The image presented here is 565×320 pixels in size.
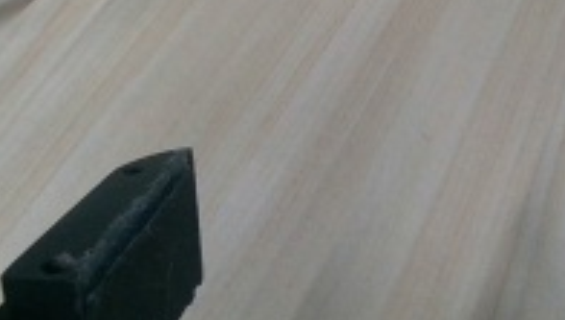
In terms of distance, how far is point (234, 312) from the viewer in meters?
0.133

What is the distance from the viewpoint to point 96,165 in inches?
6.04

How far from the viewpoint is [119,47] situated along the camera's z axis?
17.0 centimetres

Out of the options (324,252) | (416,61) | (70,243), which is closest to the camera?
(70,243)

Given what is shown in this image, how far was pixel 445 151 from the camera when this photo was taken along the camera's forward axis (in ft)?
0.477

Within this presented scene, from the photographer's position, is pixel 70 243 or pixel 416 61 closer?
pixel 70 243

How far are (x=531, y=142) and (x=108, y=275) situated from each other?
0.109 metres

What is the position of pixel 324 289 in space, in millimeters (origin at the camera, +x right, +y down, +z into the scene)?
(9, 27, 133)

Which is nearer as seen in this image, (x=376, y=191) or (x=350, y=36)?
(x=376, y=191)

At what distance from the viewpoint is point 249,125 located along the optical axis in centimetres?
15.5

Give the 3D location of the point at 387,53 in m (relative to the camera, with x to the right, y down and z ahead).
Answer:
(0.028, -0.028, 0.161)

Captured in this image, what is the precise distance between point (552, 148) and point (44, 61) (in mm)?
130

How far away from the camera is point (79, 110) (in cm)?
16.1

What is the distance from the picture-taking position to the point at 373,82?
0.515 feet

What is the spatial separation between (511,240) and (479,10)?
0.220 ft

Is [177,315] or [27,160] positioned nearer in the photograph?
[177,315]

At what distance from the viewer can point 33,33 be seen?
0.175 meters

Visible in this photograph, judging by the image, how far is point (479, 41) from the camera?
0.160m

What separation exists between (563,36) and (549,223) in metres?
0.055

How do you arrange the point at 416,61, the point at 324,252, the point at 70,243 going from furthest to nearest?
the point at 416,61
the point at 324,252
the point at 70,243

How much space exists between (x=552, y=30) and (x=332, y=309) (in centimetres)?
9.5

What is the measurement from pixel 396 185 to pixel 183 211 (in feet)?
0.212

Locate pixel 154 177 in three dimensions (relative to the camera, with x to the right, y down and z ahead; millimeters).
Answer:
(-17, 2, 89)
